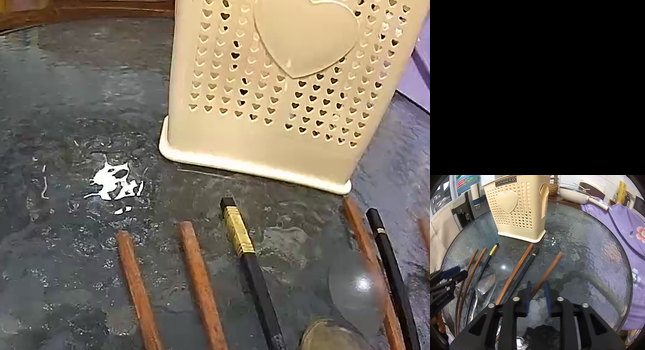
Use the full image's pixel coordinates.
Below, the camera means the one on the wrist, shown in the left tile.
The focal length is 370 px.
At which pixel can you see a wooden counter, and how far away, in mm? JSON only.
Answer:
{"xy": [19, 7], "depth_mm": 626}

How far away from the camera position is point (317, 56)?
191mm

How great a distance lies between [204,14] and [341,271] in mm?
144

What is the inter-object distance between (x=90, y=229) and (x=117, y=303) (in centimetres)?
4.6

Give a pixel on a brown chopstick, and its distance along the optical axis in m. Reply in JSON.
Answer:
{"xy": [140, 302], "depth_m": 0.144}

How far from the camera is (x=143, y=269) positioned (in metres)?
0.161

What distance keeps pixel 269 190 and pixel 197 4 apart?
118mm

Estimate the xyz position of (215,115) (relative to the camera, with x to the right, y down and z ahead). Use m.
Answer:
(0.001, -0.036, 0.217)

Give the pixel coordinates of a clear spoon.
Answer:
(353, 284)

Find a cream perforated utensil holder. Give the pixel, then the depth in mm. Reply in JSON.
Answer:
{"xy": [290, 61], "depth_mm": 194}

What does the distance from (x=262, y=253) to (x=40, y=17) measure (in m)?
0.648

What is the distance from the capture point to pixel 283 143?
22.8cm

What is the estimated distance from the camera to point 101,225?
7.00 inches

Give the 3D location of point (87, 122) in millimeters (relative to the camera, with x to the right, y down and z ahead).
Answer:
(-91, -42, 260)

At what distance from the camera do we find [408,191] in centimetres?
28.7

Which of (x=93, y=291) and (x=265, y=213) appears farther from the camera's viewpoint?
(x=265, y=213)

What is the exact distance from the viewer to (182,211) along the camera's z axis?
199 mm

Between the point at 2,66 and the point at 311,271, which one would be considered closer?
the point at 311,271

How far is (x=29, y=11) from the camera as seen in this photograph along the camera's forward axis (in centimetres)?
60.3

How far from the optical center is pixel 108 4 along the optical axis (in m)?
0.649

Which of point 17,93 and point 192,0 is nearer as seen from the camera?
point 192,0
